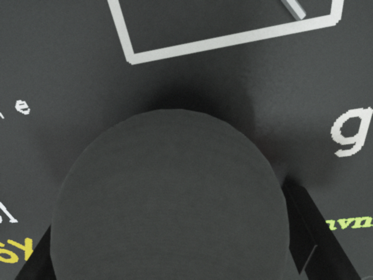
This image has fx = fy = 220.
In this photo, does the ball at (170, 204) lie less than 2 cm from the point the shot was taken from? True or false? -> False
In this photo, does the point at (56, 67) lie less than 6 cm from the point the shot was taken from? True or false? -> False
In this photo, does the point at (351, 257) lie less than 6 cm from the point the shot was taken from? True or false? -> False
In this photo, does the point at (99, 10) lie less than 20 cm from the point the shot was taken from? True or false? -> True
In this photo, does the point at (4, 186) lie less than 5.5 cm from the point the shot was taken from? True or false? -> False
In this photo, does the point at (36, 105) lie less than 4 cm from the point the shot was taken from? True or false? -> False
